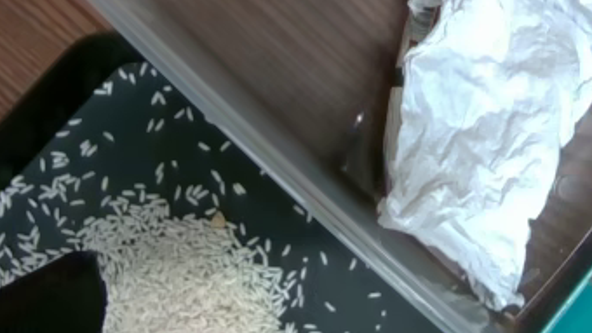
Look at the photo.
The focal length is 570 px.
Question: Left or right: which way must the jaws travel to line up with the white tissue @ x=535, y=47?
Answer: right

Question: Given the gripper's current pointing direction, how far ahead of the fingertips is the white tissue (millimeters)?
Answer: 185

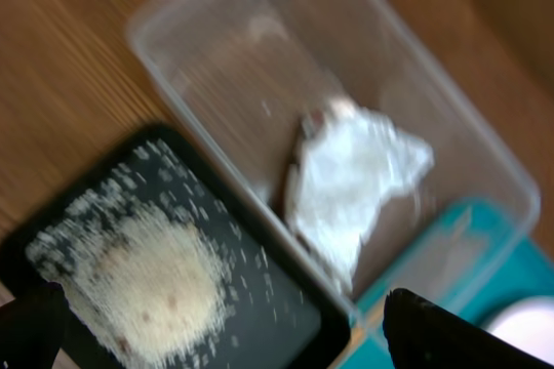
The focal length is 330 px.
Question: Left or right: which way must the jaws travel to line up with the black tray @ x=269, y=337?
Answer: right

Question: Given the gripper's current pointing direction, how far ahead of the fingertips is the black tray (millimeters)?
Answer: 150

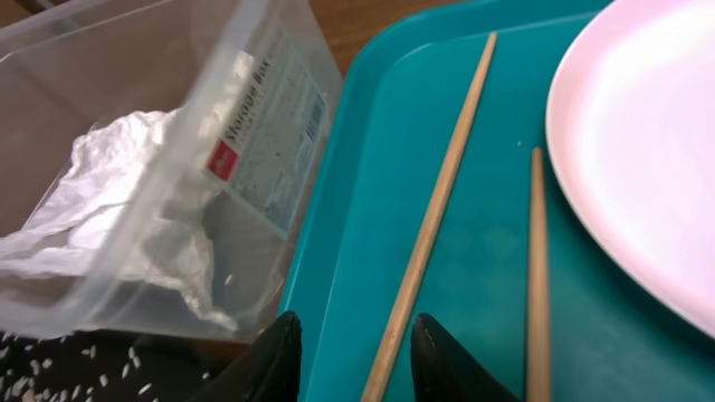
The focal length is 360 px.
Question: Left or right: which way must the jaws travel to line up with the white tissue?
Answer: left

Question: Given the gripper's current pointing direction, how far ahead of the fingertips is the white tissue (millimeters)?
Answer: 65

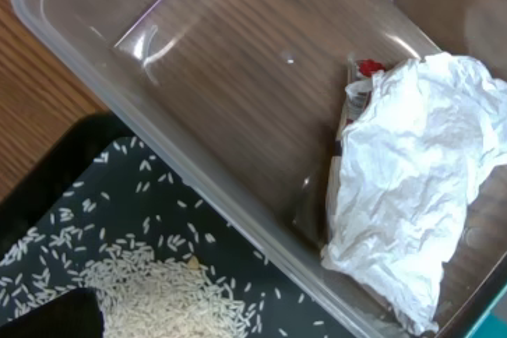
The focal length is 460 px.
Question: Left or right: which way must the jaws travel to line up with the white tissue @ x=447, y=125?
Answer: right

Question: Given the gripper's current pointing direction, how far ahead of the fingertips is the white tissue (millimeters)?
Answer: 185

